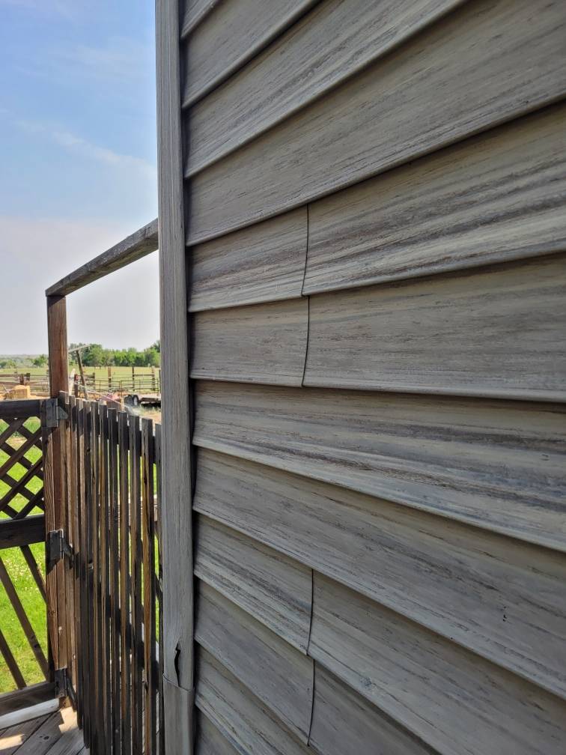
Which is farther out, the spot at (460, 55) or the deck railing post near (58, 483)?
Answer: deck railing post near (58, 483)
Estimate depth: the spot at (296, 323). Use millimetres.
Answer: 2425
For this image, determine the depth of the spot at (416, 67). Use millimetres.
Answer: 2341
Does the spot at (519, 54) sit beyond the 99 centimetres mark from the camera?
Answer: Yep
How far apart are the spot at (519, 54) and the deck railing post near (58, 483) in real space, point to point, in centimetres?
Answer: 275.1
